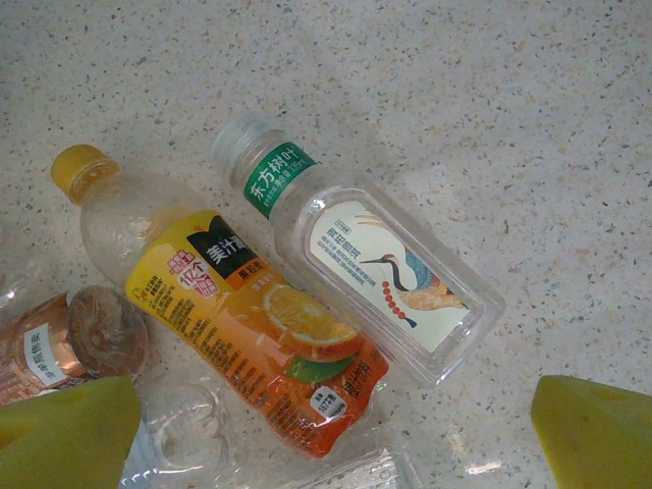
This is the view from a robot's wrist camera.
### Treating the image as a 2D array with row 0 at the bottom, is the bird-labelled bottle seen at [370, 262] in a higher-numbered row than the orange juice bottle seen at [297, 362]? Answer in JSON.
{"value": "yes"}

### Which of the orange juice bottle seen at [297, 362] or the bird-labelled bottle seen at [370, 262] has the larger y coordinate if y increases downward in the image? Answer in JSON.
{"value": "the orange juice bottle"}

